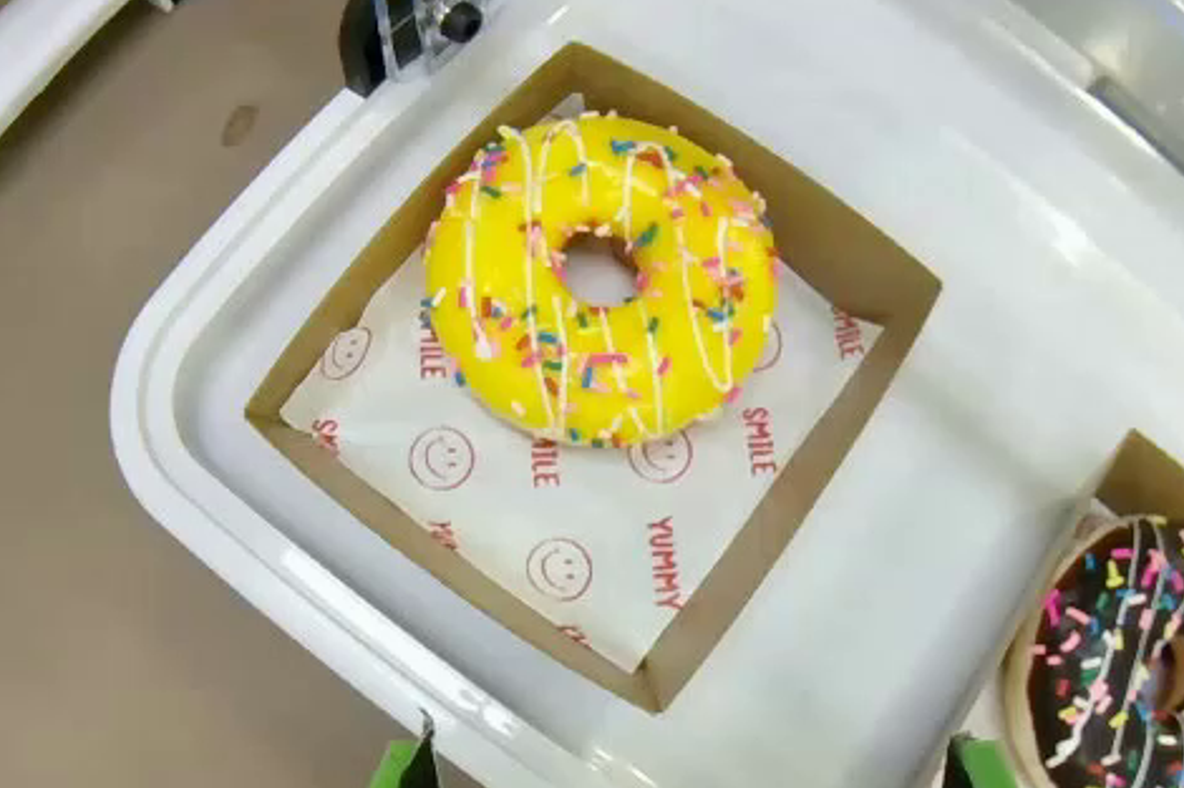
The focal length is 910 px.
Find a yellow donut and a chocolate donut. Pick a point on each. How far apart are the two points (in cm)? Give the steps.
Yellow donut: pixel (575, 373), depth ~ 22.0 cm
Chocolate donut: pixel (1144, 663), depth ~ 22.0 cm
Gap in the image plane ~ 16.8 cm
Depth gap = 22.0 - 22.0 = 0.0 cm
Distance = sqrt(gap in the image plane**2 + depth gap**2) = sqrt(16.8**2 + 0.0**2) = 16.8 cm
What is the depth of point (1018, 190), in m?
0.285
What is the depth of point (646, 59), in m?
0.268
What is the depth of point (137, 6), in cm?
26.0
